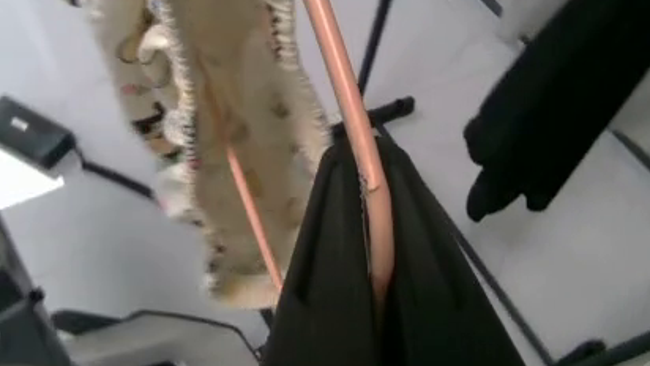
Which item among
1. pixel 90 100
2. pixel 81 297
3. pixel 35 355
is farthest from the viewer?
pixel 90 100

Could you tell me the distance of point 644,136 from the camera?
139.3cm

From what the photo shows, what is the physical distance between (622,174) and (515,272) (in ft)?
1.52

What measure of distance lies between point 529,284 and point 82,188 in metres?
1.04

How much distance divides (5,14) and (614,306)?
5.664 ft

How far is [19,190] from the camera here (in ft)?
3.72

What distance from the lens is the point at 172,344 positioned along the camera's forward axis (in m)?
0.78

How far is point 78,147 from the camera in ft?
3.94

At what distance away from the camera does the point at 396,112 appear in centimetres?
136.5

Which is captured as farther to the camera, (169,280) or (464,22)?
(464,22)

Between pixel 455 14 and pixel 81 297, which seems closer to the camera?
pixel 81 297

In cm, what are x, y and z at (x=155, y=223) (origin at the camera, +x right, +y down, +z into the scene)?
(-37.8, 8.8, 113.8)

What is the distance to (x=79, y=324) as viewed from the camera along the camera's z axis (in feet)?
2.64

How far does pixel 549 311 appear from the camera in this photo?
1148 mm

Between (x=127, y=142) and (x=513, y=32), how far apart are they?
1.17m

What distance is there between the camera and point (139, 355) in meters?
0.77

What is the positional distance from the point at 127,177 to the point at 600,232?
115.3cm

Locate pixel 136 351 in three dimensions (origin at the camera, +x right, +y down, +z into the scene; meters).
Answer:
(-0.284, 0.252, 0.771)

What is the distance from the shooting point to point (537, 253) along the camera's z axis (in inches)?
48.06

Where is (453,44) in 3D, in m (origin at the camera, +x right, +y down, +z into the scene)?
(0.394, -0.425, 1.555)

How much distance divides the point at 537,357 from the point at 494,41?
3.115 ft

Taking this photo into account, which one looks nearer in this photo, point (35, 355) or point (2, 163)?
point (35, 355)

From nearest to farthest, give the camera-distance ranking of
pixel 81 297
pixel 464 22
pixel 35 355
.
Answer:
pixel 35 355 < pixel 81 297 < pixel 464 22
